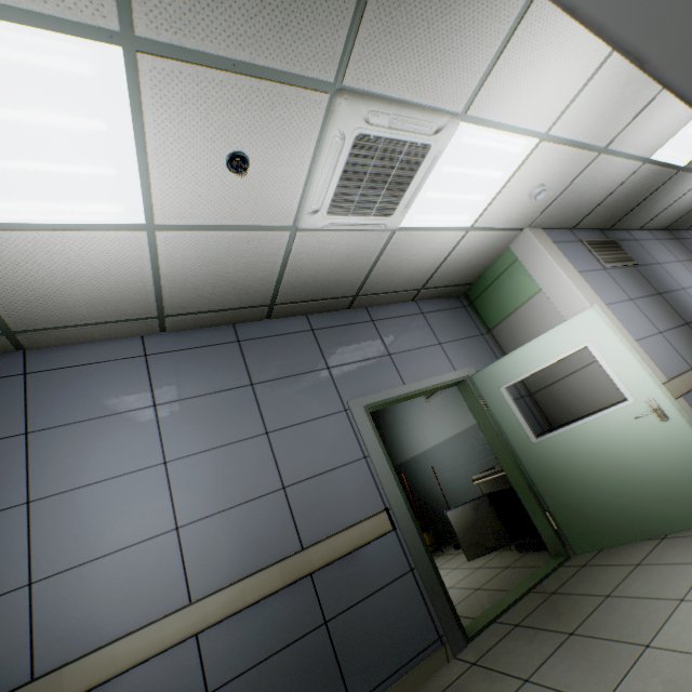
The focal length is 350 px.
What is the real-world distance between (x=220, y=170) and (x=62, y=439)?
7.32 feet

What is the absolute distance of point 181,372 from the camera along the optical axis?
3092 millimetres

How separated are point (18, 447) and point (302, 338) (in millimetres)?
2377

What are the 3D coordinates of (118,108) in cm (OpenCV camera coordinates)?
(-108, -112, 164)

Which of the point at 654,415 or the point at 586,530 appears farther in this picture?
the point at 586,530

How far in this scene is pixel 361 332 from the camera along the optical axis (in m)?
4.09

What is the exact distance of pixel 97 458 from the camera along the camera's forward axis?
254 centimetres

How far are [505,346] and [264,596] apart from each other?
13.0 ft

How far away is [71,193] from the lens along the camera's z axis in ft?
6.17

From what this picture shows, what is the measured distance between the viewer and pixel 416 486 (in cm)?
683

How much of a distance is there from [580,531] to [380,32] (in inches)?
172

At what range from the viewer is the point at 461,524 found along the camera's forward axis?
4582mm

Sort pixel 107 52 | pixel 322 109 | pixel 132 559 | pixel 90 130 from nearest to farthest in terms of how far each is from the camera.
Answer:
pixel 107 52, pixel 90 130, pixel 322 109, pixel 132 559

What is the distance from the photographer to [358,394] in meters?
3.63

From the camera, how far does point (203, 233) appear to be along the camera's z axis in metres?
2.43

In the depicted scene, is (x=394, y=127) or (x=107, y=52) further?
(x=394, y=127)

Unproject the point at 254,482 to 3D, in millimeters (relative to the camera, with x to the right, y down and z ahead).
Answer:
(-748, 1120, 2834)

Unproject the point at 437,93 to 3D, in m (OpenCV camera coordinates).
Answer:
(0.58, -1.61, 2.20)

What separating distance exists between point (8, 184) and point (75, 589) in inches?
93.2

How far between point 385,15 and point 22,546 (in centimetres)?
369

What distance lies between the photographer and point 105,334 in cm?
294

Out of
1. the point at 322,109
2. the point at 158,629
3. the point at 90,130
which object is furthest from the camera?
the point at 158,629

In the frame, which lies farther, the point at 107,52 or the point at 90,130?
the point at 90,130
